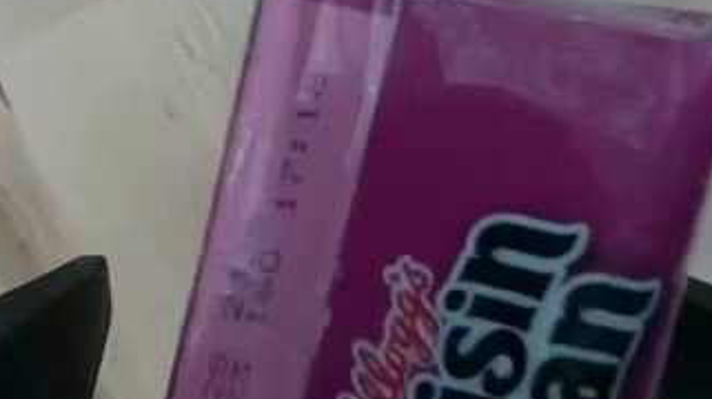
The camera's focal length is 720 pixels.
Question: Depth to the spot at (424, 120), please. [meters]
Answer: Approximately 0.060 meters.

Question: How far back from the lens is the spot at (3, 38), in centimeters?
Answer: It's 17.8 centimeters away.

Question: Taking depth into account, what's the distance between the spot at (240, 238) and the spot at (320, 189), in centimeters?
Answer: Roughly 0.8 centimeters in a straight line.

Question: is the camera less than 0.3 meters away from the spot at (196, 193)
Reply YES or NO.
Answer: YES

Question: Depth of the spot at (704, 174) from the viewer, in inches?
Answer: It's roughly 2.5 inches from the lens.

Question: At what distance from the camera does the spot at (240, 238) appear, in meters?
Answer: I'd estimate 0.062 meters.

